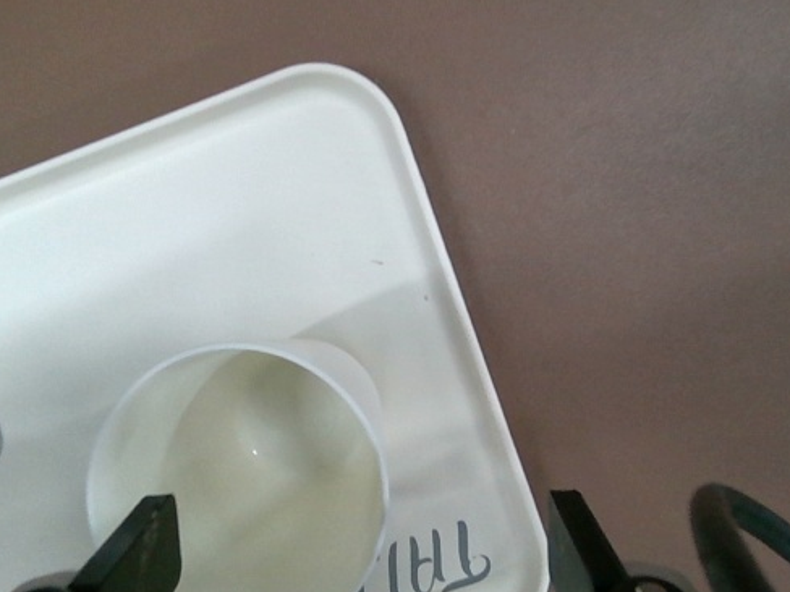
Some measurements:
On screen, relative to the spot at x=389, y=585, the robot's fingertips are higher.
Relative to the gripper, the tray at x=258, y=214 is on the left.
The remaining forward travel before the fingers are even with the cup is 0.069 m.
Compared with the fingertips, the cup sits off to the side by 0.043 m to the left.
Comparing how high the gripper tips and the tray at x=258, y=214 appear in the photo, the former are lower.
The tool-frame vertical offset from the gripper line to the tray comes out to 0.073 m up.
